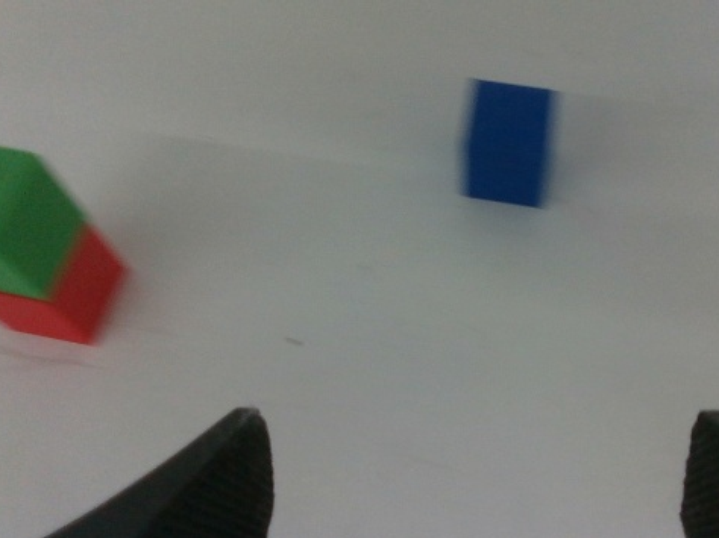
**Question:** Suppose the camera faces due south. Is the green cube at pixel (21, 218) on the west or east side of the blue cube at pixel (507, 144)?
**Answer:** east

**Question:** If you trim the photo inward from its left edge, which gets cut off first, the blue cube at pixel (507, 144) or the green cube at pixel (21, 218)?
**Answer:** the green cube

